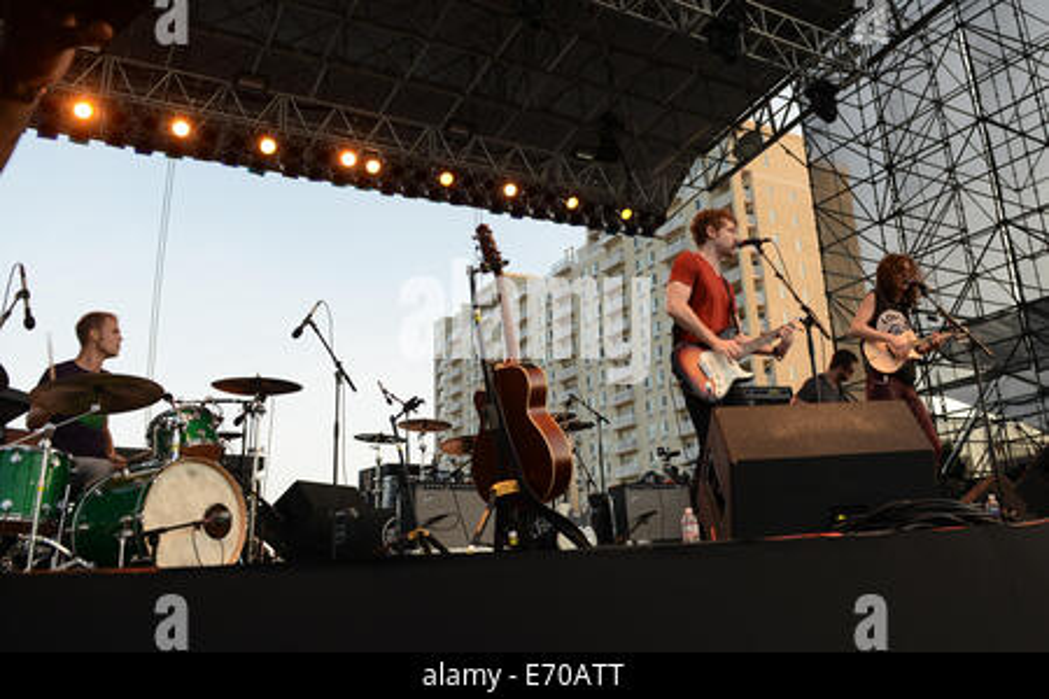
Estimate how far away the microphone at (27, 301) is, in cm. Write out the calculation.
Edges: (19, 264), (31, 330)
Real size across the view ≈ 35.8 cm
Apparent size = √((31 − 19)² + (330 − 264)²) = 67 px
Focal length ≈ 750 px
Depth = focal length × real size / apparent size = 750 × 35.8 / 67 = 400.7 cm
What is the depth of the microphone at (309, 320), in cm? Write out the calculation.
Edges: (324, 301), (293, 339)
Real size across the view ≈ 34.8 cm
Apparent size = √((324 − 293)² + (339 − 301)²) = 49 px
Depth = focal length × real size / apparent size = 750 × 34.8 / 49 = 532.7 cm
